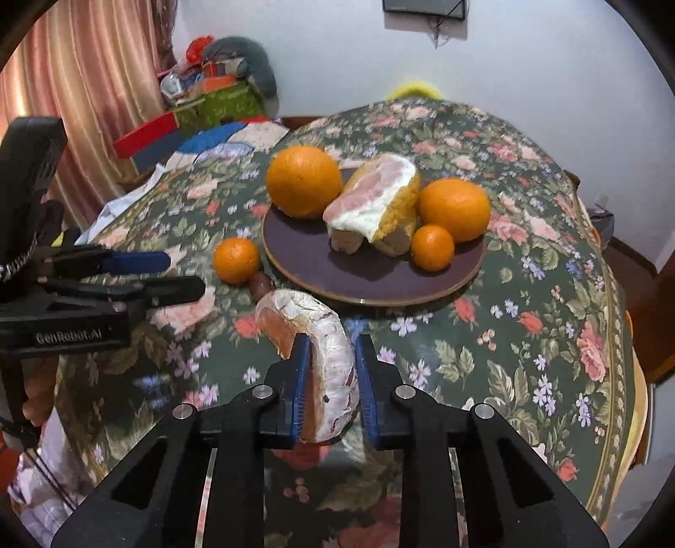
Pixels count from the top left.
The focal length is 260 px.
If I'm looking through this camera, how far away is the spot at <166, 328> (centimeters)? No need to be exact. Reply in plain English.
As far as I can tell, the spot at <166, 328> is 16 centimeters from the camera.
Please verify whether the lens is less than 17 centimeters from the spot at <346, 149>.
no
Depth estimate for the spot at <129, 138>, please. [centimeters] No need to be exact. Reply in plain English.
The distance between the lens and the spot at <129, 138> is 67 centimeters.
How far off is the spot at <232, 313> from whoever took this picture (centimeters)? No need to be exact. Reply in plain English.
Measured from the camera, the spot at <232, 313> is 17 centimeters away.
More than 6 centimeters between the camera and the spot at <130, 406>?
yes
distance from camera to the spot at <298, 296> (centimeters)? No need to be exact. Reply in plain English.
Relative to the camera, the spot at <298, 296> sits at a depth of 14 centimeters.
